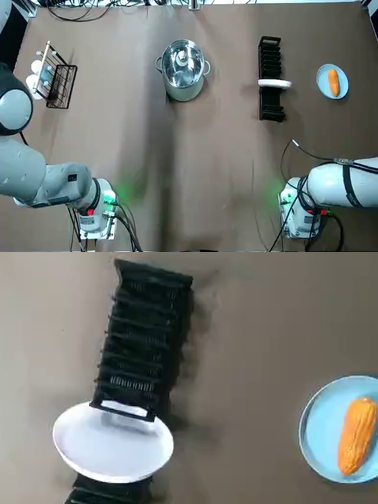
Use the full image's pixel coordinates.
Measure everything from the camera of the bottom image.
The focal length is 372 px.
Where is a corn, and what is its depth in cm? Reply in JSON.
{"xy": [355, 434], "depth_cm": 60.5}
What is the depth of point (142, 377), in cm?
60.4
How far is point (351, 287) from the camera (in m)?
0.60
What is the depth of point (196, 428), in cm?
65.4
